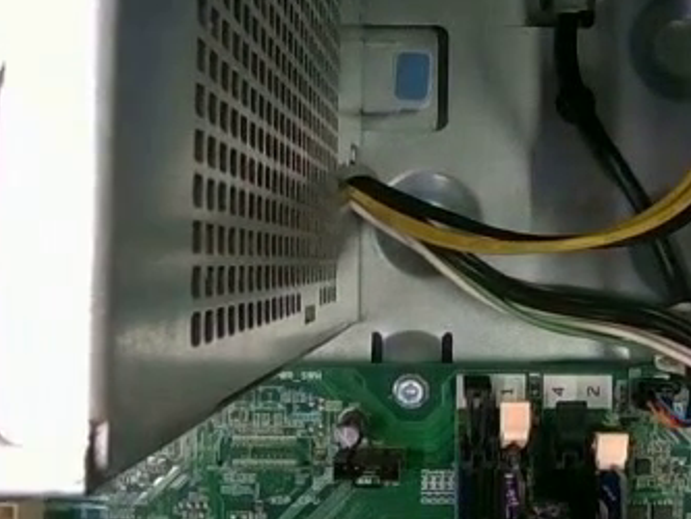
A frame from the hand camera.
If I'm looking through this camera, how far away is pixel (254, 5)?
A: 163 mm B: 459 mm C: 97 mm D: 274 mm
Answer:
C
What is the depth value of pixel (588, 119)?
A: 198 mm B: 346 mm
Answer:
A
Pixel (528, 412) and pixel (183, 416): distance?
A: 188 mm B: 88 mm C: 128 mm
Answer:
C
